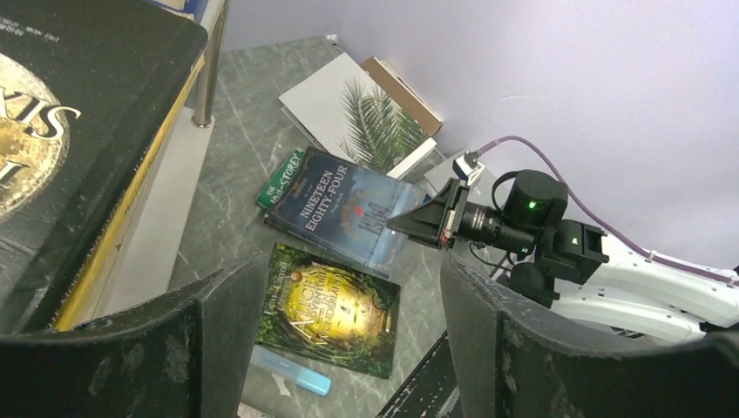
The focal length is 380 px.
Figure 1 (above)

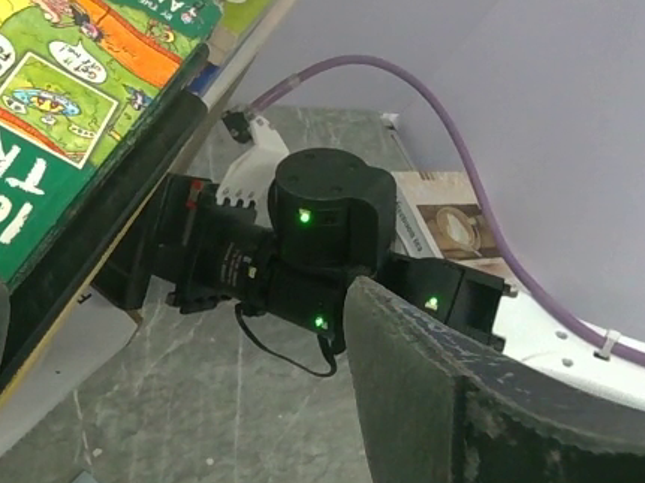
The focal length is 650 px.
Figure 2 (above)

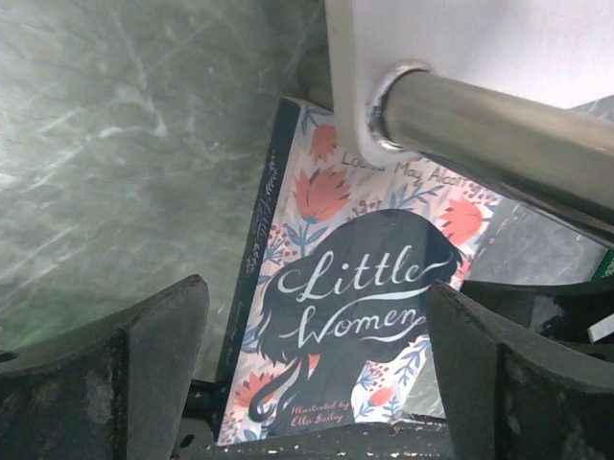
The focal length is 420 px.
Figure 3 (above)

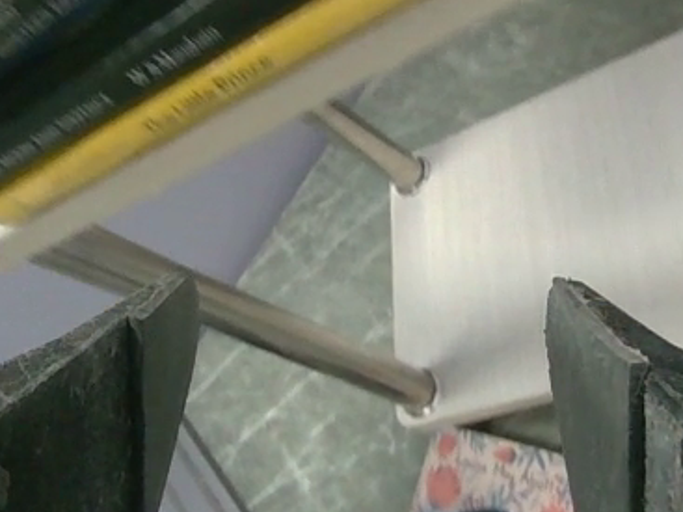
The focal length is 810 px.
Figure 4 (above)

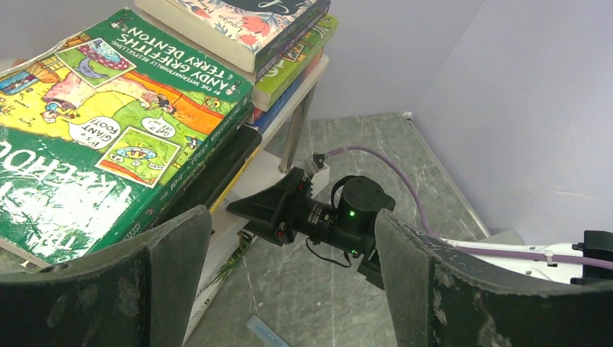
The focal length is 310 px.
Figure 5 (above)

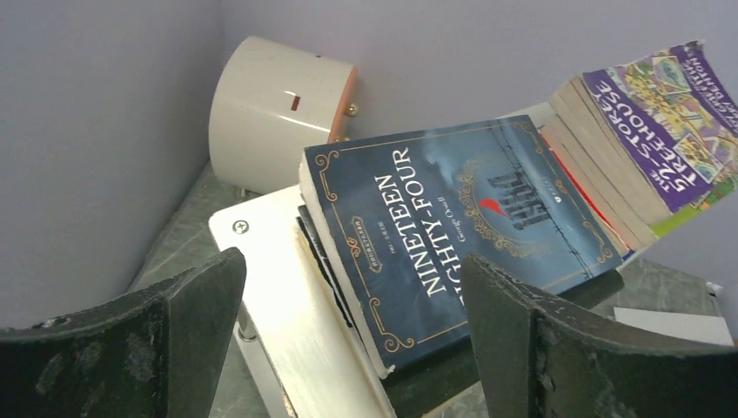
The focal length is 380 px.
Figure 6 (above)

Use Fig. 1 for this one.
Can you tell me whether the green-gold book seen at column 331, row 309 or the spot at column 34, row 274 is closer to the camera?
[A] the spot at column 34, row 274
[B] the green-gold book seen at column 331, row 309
[A] the spot at column 34, row 274
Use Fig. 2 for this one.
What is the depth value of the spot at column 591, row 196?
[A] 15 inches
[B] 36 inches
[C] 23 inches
[B] 36 inches
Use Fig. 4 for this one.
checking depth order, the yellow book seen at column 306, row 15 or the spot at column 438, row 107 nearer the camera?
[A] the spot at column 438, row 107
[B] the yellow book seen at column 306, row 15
[B] the yellow book seen at column 306, row 15
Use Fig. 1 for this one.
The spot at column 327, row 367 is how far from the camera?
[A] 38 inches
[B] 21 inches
[B] 21 inches
